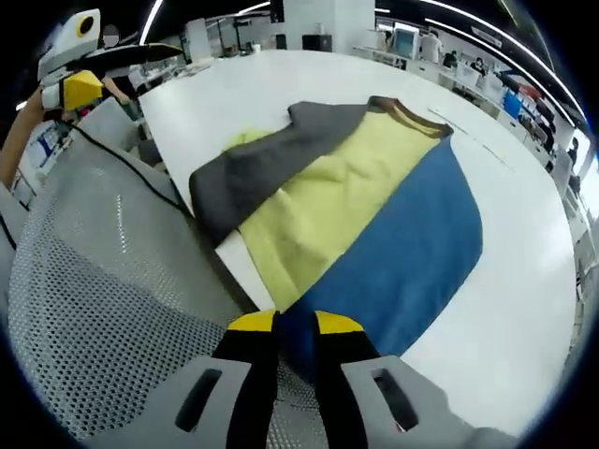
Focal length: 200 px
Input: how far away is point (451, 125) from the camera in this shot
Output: Roughly 33.2 cm
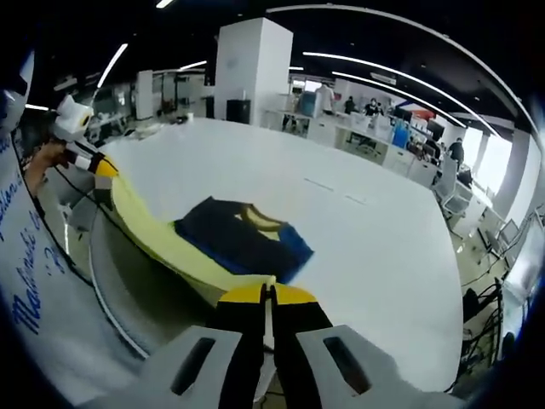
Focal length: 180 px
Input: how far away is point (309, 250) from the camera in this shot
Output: Roughly 41.5 cm
